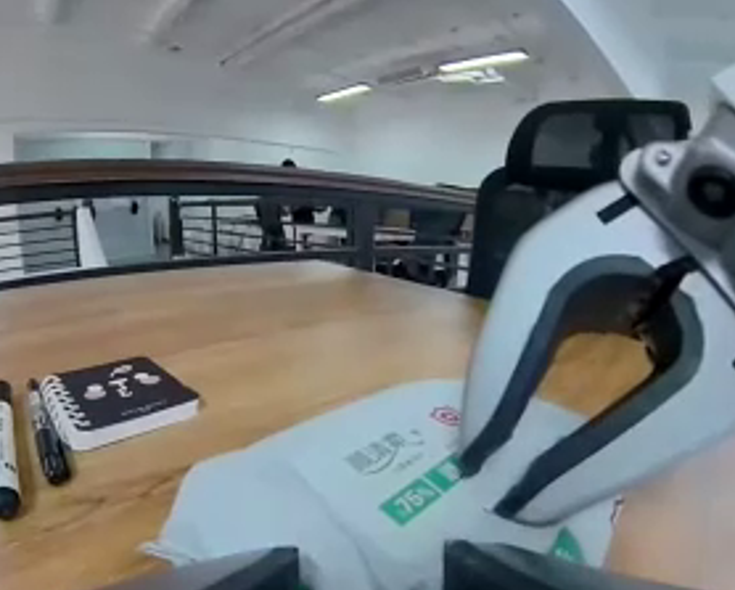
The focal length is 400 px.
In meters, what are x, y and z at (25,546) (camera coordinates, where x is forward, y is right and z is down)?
(0.114, -0.145, 0.098)

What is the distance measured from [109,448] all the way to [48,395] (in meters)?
0.071

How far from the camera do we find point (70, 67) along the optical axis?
14.138ft

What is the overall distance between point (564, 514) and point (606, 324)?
0.081 meters

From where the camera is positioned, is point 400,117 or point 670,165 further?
point 400,117

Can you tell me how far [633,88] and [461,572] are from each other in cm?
434.3

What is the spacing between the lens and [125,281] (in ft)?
2.053

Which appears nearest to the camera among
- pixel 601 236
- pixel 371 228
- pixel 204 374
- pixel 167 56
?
pixel 601 236

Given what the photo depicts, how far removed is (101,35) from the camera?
4390 millimetres

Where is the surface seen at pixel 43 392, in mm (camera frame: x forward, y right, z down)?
(217, -217, 58)

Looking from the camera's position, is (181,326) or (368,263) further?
(368,263)

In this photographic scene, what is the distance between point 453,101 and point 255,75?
10.117ft

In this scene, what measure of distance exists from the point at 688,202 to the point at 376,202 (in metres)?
1.239

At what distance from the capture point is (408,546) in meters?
0.102

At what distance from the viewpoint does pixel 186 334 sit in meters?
0.385

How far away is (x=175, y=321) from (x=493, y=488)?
1.307 ft

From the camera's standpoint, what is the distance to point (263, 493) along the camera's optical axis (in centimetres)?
11.7

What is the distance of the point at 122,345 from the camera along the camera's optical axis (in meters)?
0.343

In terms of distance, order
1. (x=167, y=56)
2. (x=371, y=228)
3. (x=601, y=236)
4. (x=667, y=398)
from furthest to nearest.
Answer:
1. (x=167, y=56)
2. (x=371, y=228)
3. (x=601, y=236)
4. (x=667, y=398)

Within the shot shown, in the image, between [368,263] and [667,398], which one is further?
[368,263]

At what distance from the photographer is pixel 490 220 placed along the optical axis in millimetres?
831

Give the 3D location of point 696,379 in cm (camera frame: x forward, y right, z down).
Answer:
(9.9, 10.1, 2.3)

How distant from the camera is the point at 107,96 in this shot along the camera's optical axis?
480.4 centimetres
